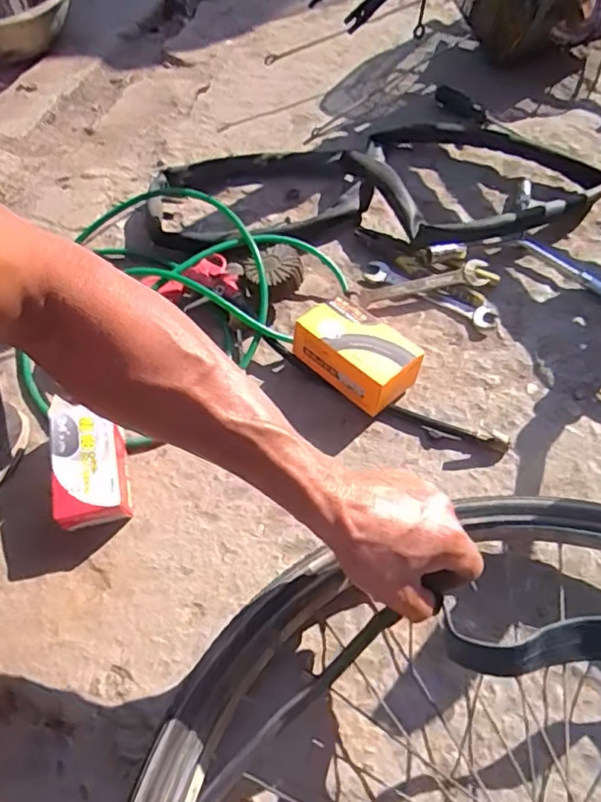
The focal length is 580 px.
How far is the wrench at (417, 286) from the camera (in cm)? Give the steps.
Edge pixels: (350, 298), (489, 270)
Real size parallel to the image plane ≈ 17.4 cm
Size in pixels = sqrt((489 - 350)^2 + (298 - 270)^2) = 142 px
Depth = focal length * real size / size in pixels = 580 * 17.4 / 142 = 71.1 cm
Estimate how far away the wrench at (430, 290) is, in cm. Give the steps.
Edge pixels: (363, 278), (499, 281)
Real size parallel to the image plane ≈ 16.9 cm
Size in pixels = sqrt((499 - 363)^2 + (281 - 278)^2) = 136 px
Depth = focal length * real size / size in pixels = 580 * 16.9 / 136 = 72.1 cm
